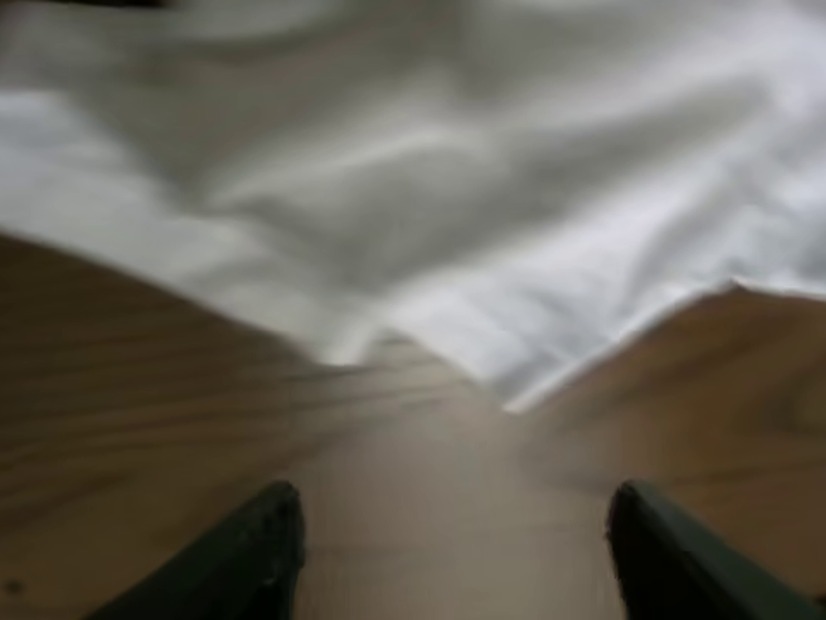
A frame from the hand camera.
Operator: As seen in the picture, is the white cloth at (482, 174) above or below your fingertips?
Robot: above
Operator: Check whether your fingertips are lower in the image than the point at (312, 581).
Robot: no
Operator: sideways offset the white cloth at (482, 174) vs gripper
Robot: right by 7 mm
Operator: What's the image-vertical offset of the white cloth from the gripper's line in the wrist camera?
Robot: up by 42 mm
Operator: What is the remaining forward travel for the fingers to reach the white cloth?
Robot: 67 mm
